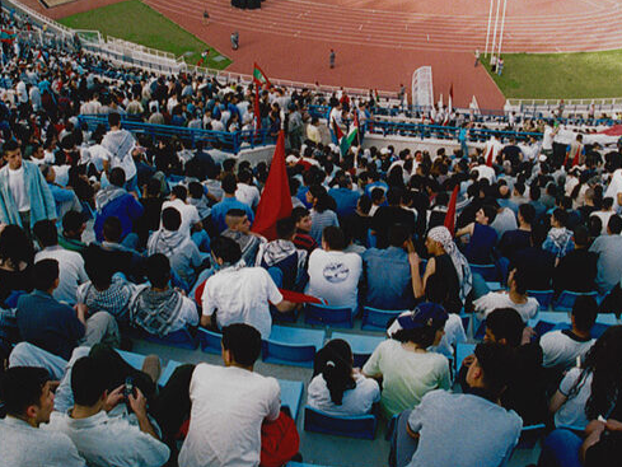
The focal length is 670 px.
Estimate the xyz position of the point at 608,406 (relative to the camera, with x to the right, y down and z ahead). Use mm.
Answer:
(1894, 1083, 4367)

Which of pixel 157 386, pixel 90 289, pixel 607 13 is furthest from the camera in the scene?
pixel 607 13

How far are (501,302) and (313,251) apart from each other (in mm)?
1705

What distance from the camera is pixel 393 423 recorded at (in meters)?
4.59

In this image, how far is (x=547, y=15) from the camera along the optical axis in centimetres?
3337

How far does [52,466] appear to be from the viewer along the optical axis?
3313mm

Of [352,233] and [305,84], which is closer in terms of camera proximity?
[352,233]

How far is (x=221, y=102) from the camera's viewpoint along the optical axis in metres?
16.0

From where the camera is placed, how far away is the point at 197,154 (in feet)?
32.8

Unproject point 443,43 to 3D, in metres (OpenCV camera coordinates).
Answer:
(6.25, -8.98, 30.61)

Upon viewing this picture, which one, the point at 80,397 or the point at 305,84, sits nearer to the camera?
the point at 80,397

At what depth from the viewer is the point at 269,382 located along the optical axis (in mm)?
3811

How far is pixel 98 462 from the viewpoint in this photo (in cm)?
388

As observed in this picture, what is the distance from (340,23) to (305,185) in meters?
25.3

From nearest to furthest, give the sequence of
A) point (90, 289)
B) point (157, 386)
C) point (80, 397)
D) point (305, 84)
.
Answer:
point (80, 397) → point (157, 386) → point (90, 289) → point (305, 84)

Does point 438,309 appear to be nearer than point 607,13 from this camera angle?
Yes

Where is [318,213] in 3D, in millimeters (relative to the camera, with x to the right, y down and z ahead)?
(85, -241, 7338)

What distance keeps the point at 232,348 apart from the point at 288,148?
10.1m

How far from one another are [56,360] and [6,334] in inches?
29.0

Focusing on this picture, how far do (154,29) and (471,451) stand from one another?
101 ft

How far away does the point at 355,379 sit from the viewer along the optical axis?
14.7ft

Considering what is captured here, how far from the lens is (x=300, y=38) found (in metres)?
30.8

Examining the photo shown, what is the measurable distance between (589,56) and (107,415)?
29.9m
